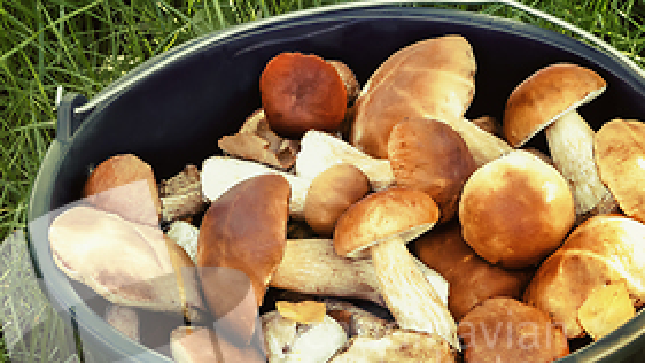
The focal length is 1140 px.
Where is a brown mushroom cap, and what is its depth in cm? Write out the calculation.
Position in the image: (242, 249)
Edge pixels: (223, 329), (260, 175)
Size in the image = sqrt((260 - 223)^2 + (329 - 175)^2) = 158 px
Actual size: about 7.6 cm
Distance from the camera = focal length * actual size / size in the image = 1140 * 7.6 / 158 = 54.8 cm
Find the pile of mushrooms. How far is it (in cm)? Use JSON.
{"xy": [386, 233], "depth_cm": 54.1}
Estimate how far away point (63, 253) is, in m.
0.544
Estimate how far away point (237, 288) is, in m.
0.542
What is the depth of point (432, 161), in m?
0.571
